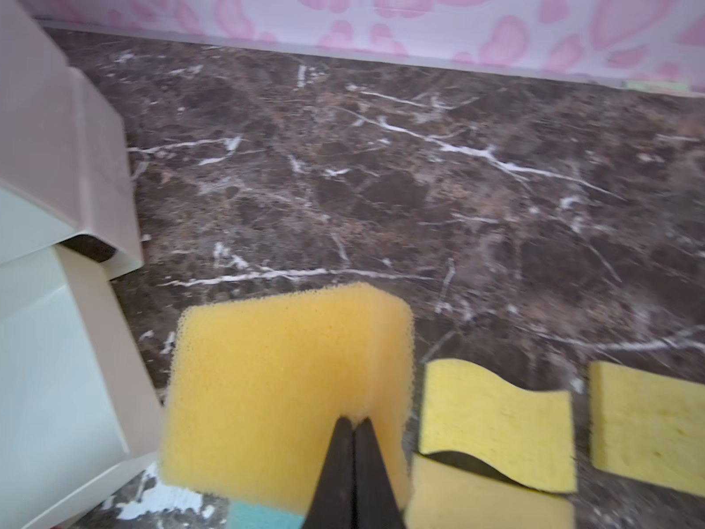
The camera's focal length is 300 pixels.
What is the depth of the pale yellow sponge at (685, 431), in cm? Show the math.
True size ~ 8.0 cm
Opposite edges: (673, 488), (696, 383)
Size in pixels = sqrt((696 - 673)**2 + (488 - 383)**2) = 107 px
Distance from the camera = focal length * true size / size in pixels = 300 * 8.0 / 107 = 22.4 cm
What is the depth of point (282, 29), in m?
0.430
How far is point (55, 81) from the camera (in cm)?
27.5
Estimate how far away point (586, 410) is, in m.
0.254
